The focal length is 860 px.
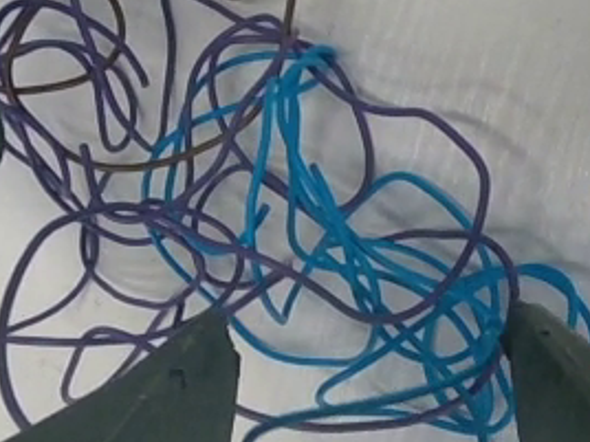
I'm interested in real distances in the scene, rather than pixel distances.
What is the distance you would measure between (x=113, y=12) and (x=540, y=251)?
0.443 feet

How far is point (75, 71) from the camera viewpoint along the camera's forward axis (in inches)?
9.76

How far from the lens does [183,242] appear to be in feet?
0.746

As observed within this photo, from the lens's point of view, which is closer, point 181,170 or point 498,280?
point 498,280

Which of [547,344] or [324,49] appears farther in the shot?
[324,49]

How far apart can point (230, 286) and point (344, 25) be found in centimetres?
7.1

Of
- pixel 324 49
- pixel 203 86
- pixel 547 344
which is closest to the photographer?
pixel 547 344

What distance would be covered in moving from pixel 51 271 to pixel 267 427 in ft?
0.272

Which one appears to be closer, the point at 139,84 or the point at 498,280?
the point at 498,280

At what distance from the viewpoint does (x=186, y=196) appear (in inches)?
8.91

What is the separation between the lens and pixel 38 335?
0.258 m

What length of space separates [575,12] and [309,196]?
73 millimetres

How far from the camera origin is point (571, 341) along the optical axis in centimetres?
12.0

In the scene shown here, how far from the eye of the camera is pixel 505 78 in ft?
0.591

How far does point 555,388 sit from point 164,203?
0.463 feet

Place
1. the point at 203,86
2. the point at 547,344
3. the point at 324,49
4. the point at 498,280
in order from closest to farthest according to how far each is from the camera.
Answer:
the point at 547,344
the point at 498,280
the point at 324,49
the point at 203,86

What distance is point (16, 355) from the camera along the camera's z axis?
0.262 metres

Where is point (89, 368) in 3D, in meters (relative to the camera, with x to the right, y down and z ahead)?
(-0.057, 0.041, 0.247)

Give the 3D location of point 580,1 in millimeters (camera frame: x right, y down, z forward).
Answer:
(58, -45, 171)

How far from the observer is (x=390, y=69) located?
195 millimetres

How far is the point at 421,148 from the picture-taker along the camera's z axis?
0.191 m

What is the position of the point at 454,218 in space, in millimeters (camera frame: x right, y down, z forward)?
(35, -1, 187)

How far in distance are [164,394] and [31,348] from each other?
16.6 cm
